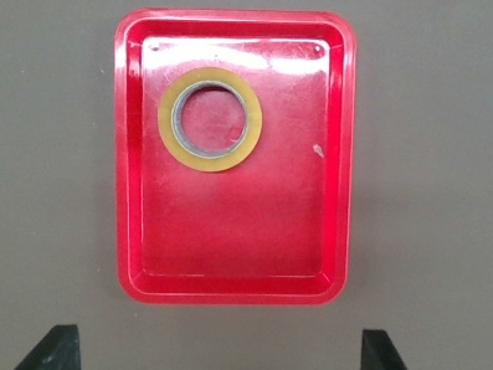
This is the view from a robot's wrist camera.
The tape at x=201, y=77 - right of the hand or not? No.
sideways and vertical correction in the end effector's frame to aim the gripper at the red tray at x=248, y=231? 6 mm right, 68 mm down.
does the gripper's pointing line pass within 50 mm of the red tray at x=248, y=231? No.
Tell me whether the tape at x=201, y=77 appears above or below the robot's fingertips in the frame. Above.
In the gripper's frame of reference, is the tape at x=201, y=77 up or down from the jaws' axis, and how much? 112 mm up.
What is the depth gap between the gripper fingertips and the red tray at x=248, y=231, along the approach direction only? 412 mm.
